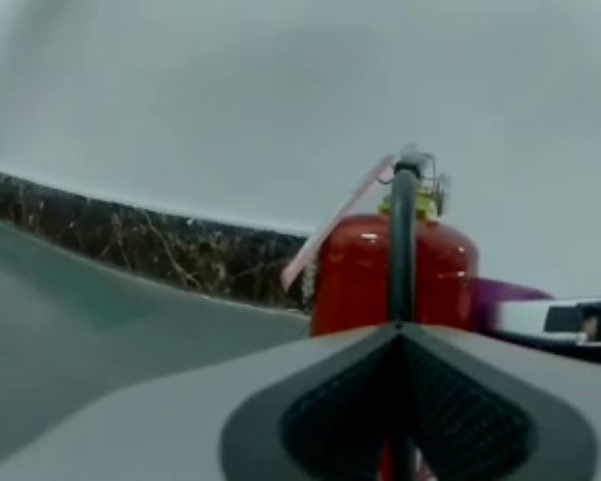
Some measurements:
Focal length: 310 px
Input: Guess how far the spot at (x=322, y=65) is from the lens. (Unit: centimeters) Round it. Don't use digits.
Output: Thirty-seven centimetres
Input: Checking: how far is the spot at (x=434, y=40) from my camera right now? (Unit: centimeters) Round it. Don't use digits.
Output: Thirty-three centimetres
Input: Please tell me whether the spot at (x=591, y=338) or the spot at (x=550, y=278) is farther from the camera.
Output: The spot at (x=550, y=278)
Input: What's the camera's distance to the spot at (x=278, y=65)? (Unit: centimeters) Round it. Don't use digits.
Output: Thirty-nine centimetres
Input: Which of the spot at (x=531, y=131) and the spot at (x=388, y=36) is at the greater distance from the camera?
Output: The spot at (x=388, y=36)
